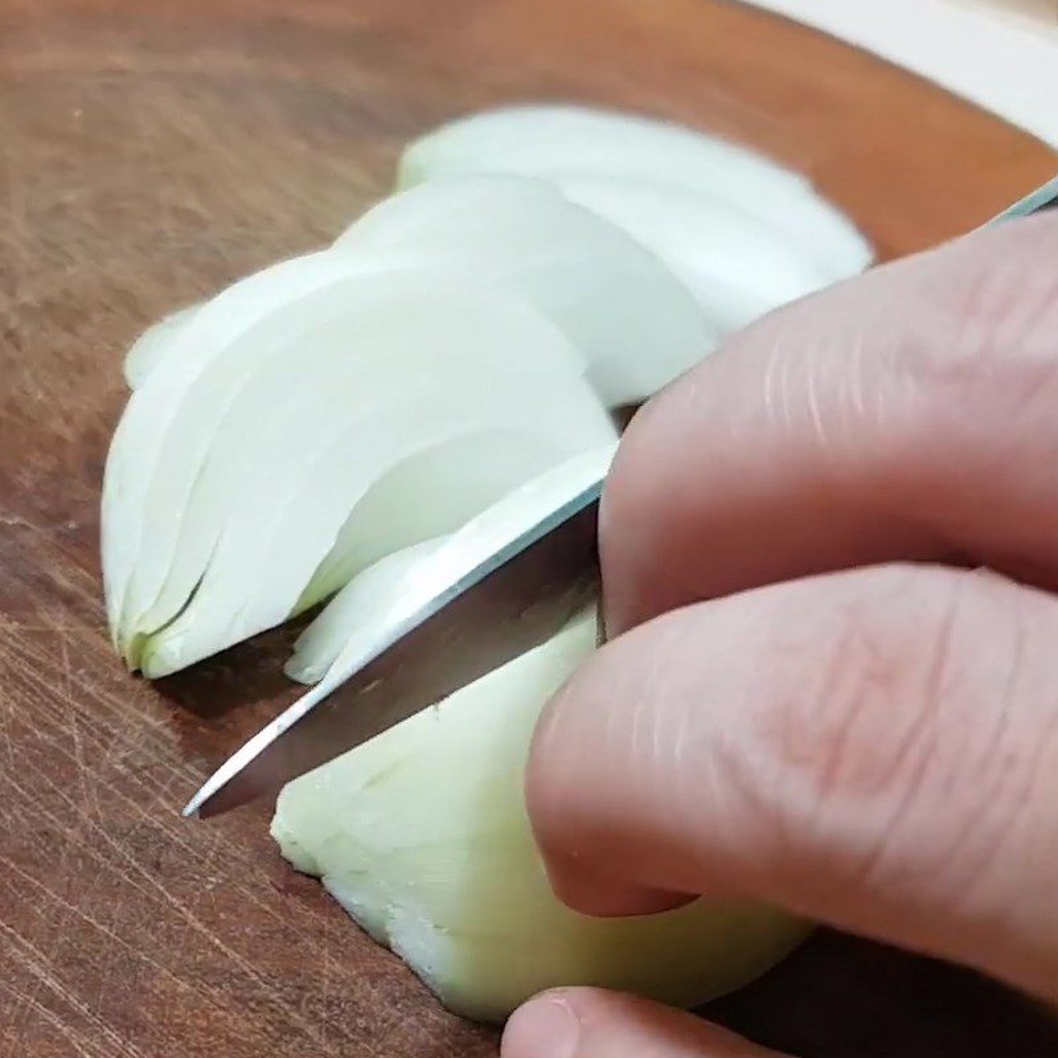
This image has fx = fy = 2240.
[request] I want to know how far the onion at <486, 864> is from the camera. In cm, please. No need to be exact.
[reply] 16 cm
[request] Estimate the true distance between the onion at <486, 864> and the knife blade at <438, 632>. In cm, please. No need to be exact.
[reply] 2 cm
